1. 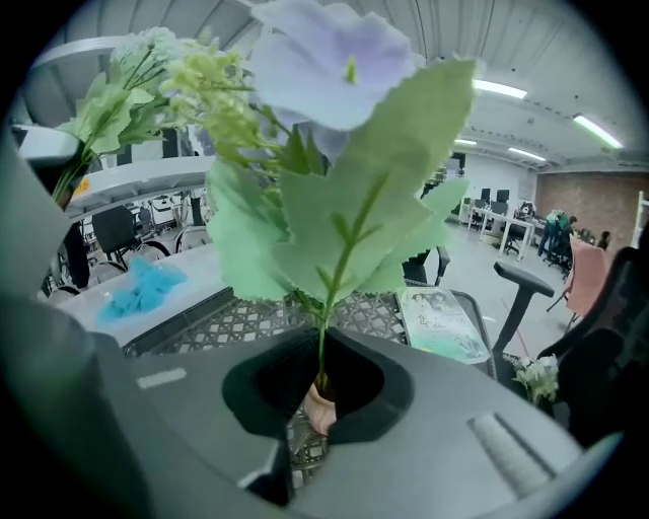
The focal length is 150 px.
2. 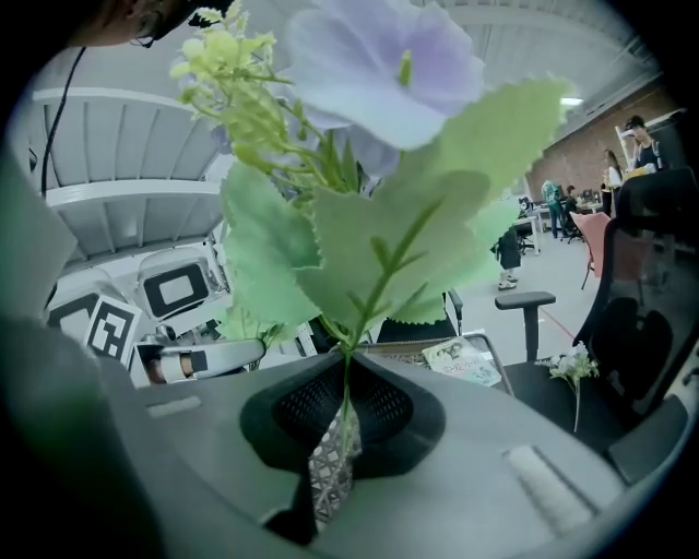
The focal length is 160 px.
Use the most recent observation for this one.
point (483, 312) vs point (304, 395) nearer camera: Point (304, 395).
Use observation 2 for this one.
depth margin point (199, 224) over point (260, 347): 0.523 m.
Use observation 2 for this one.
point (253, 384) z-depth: 0.057 m.
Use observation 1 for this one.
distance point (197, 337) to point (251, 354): 0.332 m.
